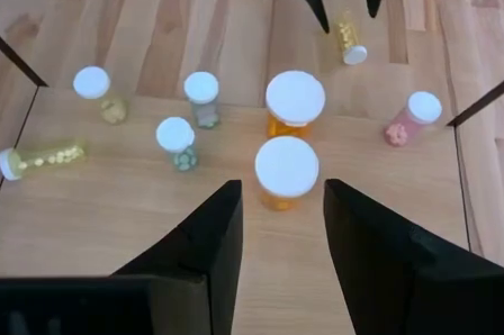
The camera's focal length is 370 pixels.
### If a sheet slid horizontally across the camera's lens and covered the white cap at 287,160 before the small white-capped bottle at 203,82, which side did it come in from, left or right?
Right.

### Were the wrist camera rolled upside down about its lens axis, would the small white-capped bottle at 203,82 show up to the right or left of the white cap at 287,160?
Right.

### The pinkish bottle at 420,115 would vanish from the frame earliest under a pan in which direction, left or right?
Left.

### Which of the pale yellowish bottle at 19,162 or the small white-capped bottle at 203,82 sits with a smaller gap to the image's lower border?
The pale yellowish bottle.

